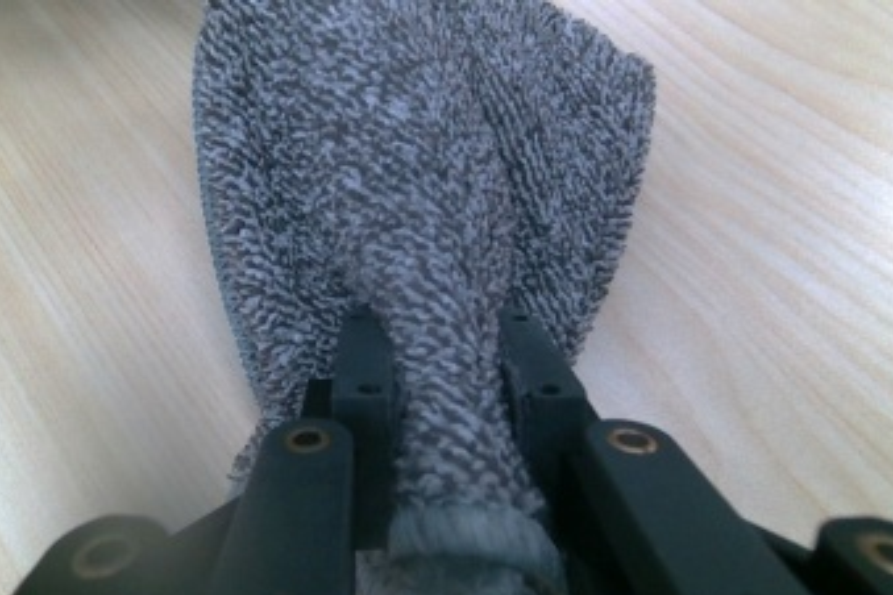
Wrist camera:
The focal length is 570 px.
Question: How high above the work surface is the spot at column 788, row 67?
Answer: roughly 0 mm

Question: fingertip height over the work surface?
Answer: roughly 28 mm

